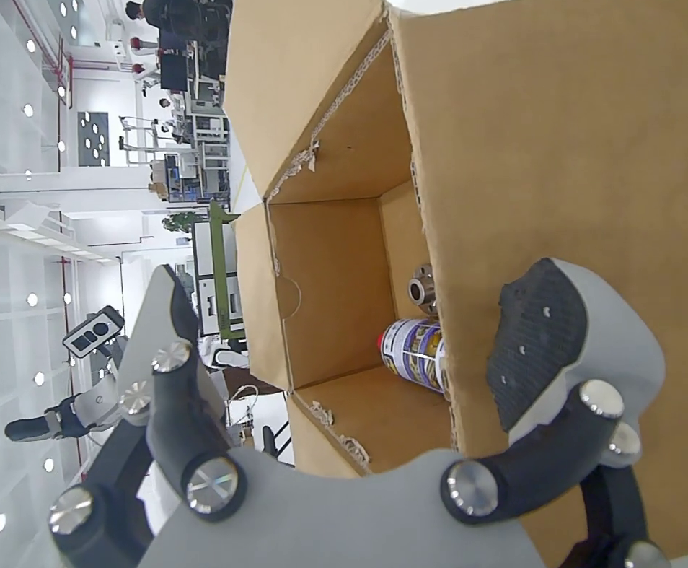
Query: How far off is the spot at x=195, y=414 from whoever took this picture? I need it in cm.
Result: 7.6
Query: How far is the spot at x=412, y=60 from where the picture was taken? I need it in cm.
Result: 11.5
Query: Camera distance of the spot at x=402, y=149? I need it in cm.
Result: 28.6
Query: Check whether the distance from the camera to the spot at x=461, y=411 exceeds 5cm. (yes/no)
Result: Yes.
